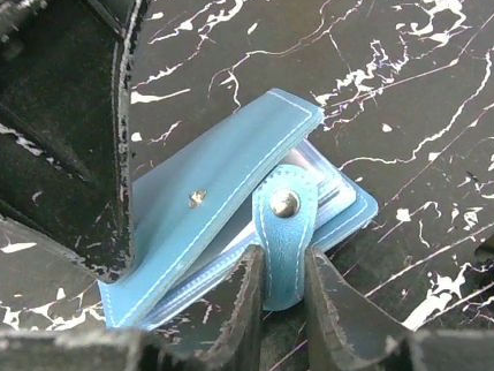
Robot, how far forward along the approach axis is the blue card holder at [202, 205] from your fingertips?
1.6 cm

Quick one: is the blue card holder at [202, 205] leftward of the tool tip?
Yes

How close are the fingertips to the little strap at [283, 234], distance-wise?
1.0 cm

